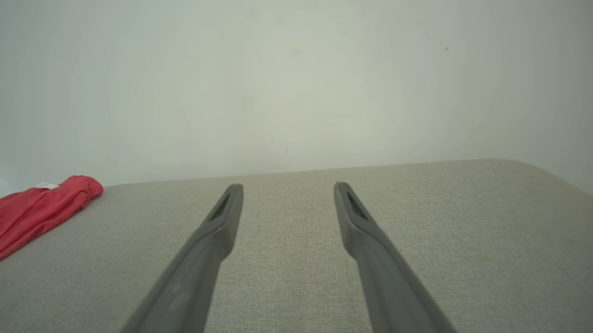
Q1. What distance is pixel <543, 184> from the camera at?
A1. About 33.1 centimetres.

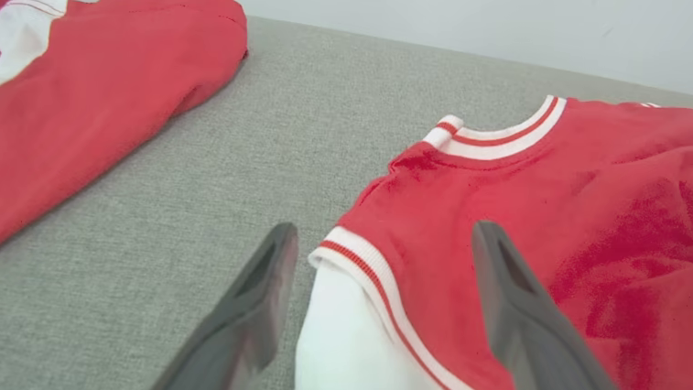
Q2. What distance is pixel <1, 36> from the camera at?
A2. About 27.6 centimetres.

